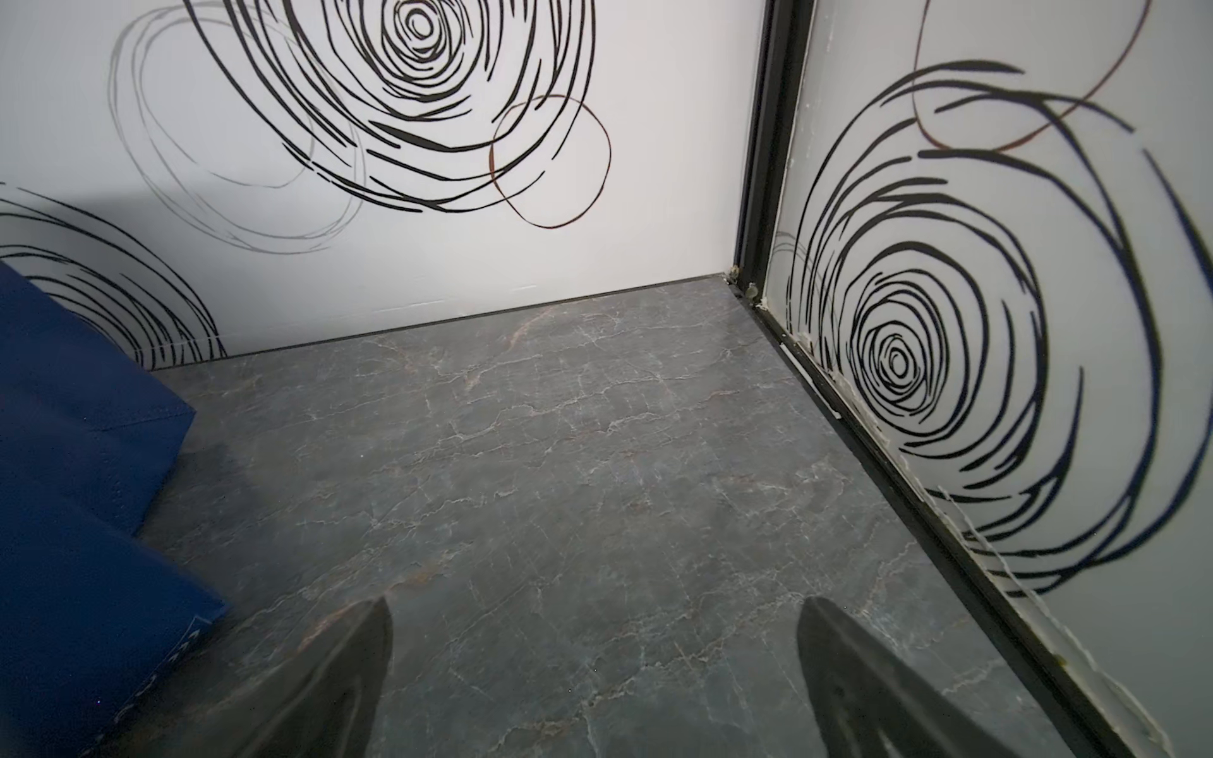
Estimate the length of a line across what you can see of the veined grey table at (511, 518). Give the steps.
Physical size ≈ 50.2 cm
Opposite edges: (150, 518), (899, 518)
Size in the image = 899 − 150 = 749 px
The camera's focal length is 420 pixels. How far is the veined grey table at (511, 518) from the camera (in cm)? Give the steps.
Distance from the camera = focal length × physical size / size in the image = 420 × 50.2 / 749 = 28.1 cm
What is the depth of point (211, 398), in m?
0.40
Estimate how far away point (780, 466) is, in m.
0.28
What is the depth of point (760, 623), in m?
0.21
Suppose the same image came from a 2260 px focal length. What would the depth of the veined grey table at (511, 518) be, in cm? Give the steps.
Distance from the camera = focal length × physical size / size in the image = 2260 × 50.2 / 749 = 151.5 cm
